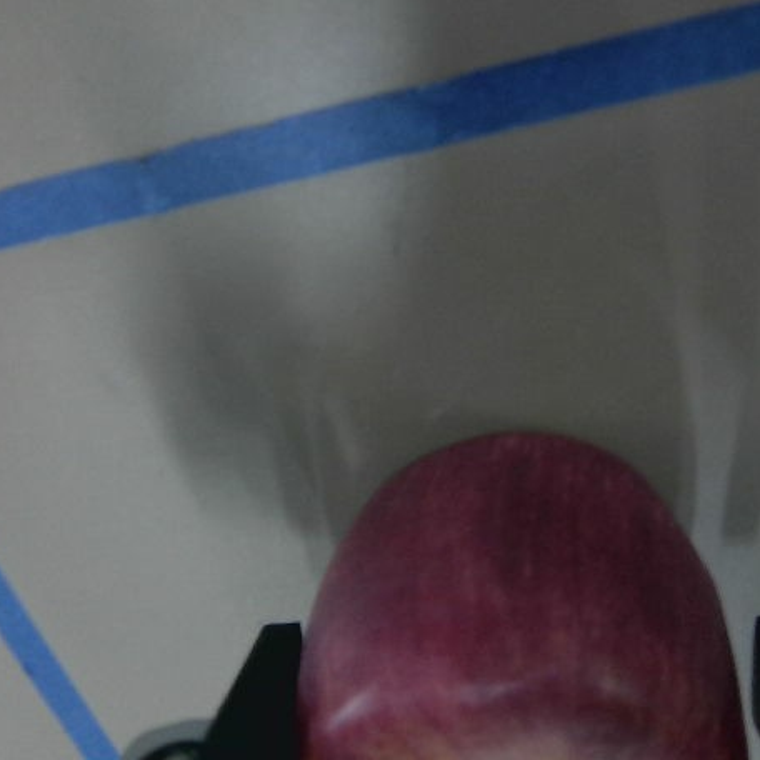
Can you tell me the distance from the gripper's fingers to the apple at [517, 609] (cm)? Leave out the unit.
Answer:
5.0
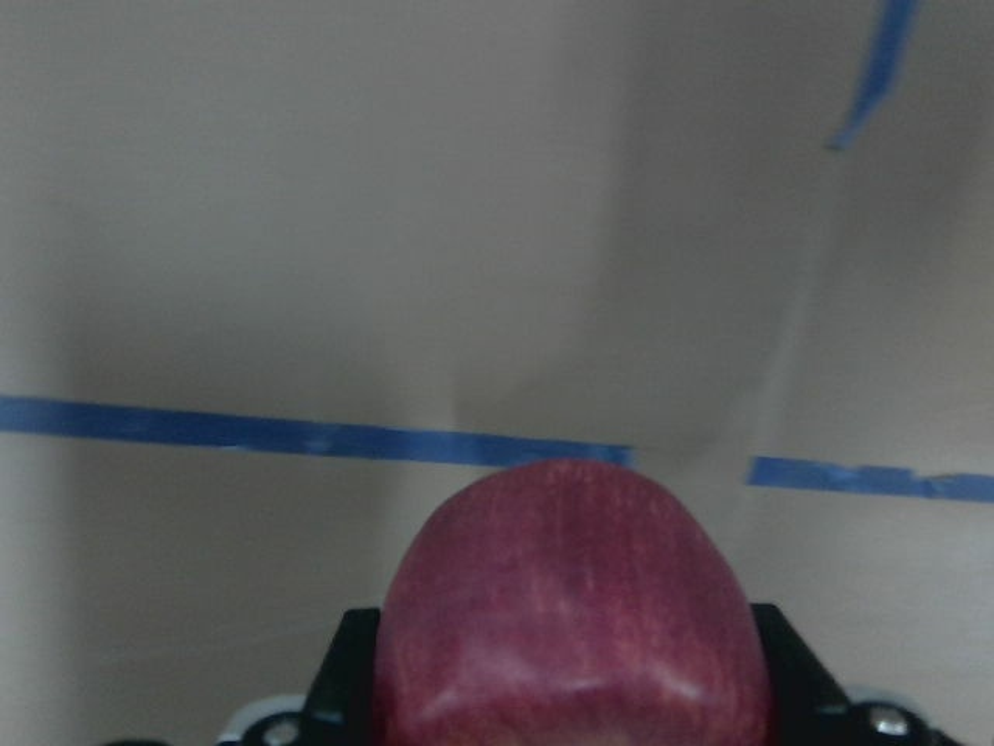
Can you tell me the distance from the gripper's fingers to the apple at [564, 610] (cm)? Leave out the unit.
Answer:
2.7
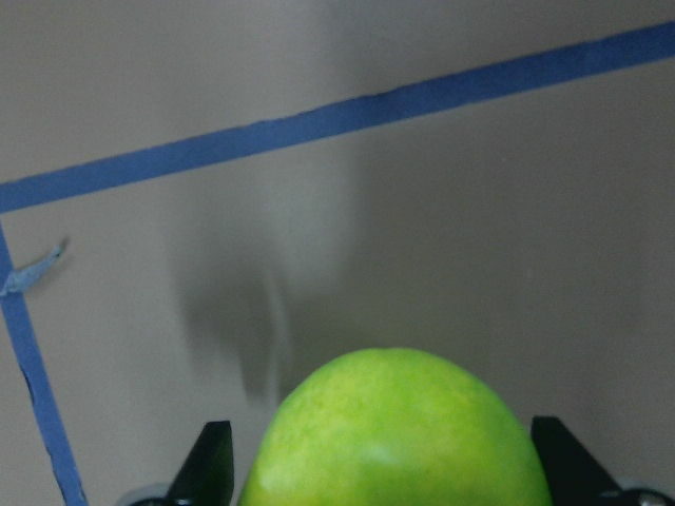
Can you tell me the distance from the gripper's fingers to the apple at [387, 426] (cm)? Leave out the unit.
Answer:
3.6
